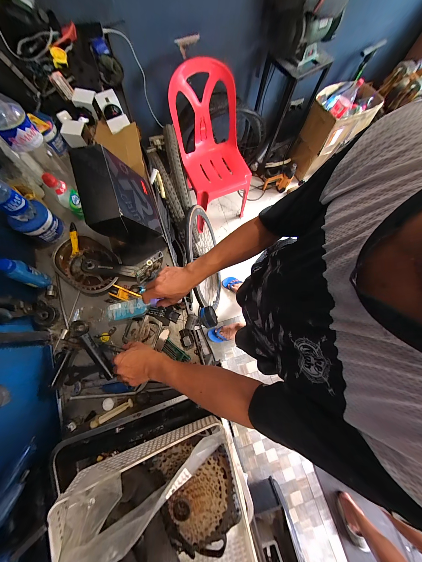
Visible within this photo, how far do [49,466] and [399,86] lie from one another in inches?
98.39

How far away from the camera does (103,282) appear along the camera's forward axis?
597 millimetres

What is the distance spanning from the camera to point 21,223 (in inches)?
21.48

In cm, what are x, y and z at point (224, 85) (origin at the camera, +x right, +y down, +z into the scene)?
(8.1, -115.3, 113.1)

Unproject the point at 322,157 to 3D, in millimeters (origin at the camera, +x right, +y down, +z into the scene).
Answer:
(851, -944, 1467)

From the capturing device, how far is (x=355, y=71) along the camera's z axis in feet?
4.421

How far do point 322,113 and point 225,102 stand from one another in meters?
0.680

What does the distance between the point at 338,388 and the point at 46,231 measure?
803 millimetres

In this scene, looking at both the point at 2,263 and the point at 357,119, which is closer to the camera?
the point at 2,263

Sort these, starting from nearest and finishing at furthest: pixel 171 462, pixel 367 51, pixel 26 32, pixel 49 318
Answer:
pixel 171 462 → pixel 49 318 → pixel 26 32 → pixel 367 51

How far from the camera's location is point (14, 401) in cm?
43.4

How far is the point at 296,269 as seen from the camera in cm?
30.3

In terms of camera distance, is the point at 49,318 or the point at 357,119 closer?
the point at 49,318

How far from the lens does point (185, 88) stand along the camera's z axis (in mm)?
1054

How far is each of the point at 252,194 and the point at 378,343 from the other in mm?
1686

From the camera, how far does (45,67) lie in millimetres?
752

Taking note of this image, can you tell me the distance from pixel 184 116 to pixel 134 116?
43.1cm

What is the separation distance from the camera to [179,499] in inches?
14.10

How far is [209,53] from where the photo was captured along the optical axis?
1.228m

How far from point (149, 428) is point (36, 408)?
0.922 ft

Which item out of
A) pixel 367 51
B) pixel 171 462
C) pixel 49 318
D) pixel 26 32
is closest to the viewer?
pixel 171 462

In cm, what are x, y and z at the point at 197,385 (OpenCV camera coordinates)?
(-2.8, 20.7, 38.1)

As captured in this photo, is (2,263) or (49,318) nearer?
(2,263)
